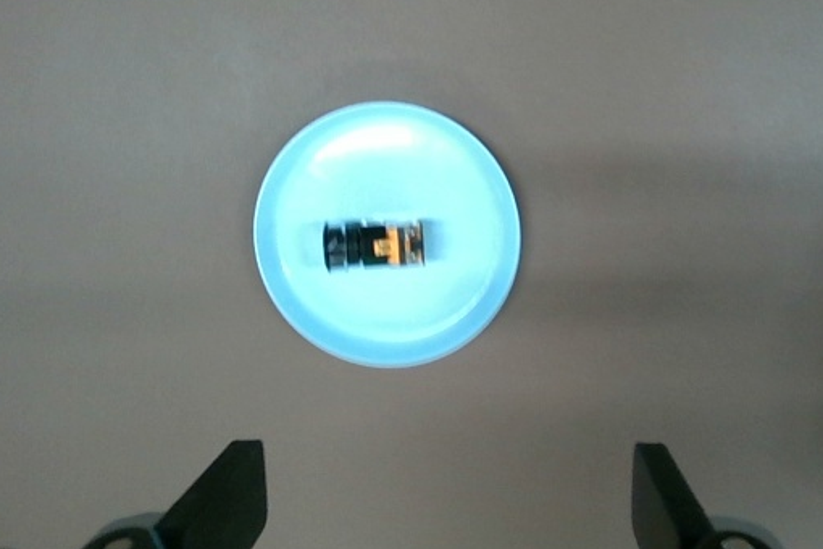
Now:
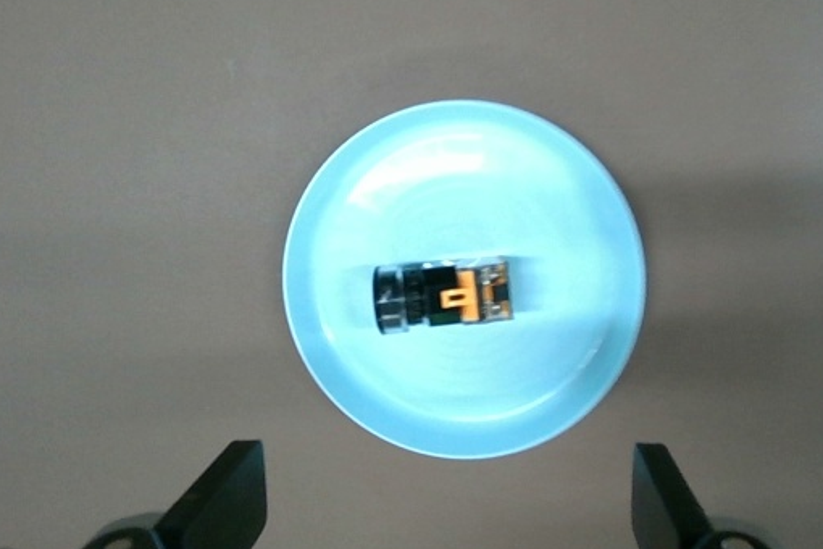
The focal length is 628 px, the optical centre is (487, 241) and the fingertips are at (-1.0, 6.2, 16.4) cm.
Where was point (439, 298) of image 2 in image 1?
[372, 248]
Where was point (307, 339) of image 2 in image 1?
[271, 275]
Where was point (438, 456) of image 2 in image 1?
[369, 365]
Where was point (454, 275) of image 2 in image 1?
[384, 231]
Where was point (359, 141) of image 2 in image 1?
[315, 127]
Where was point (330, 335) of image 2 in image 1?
[288, 272]
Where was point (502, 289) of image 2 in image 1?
[418, 244]
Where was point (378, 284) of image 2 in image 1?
[327, 236]
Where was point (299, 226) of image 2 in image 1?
[267, 189]
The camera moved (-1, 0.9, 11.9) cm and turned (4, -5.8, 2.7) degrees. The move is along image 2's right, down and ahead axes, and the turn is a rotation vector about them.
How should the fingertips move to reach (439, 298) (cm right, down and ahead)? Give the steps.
In image 1: (372, 248)
Lens distortion: small
Without the rotation = (372, 248) rotated by (-4, 5.8, -2.7) degrees = (438, 295)
Disparity in y = 295 - 298 = -3 px, too small to triangulate
Estimated depth ≈ 30.1 cm
Right of the camera = (x - centre x) × depth / focal length = (439 - 487) × 30.1 / 628 = -2.3 cm
Down from the camera = (y - centre y) × depth / focal length = (298 - 241) × 30.1 / 628 = 2.7 cm
Offset = (right, down, depth) - fingertips = (-2.3, 2.7, 30.1) - (-1.0, 6.2, 16.4) = (-1.3, -3.5, 13.7) cm
Would the fingertips close on that exact spot? no
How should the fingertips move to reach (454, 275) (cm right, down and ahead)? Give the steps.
In image 1: (384, 231)
Lens distortion: small
Without the rotation = (384, 231) rotated by (-4, 5.8, -2.7) degrees = (449, 278)
Disparity in x = 449 - 454 = -5 px, too small to triangulate
Estimated depth ≈ 30.3 cm
Right of the camera = (x - centre x) × depth / focal length = (454 - 487) × 30.3 / 628 = -1.6 cm
Down from the camera = (y - centre y) × depth / focal length = (275 - 241) × 30.3 / 628 = 1.6 cm
Offset = (right, down, depth) - fingertips = (-1.6, 1.6, 30.3) - (-1.0, 6.2, 16.4) = (-0.6, -4.6, 13.9) cm
Would the fingertips close on that exact spot? no
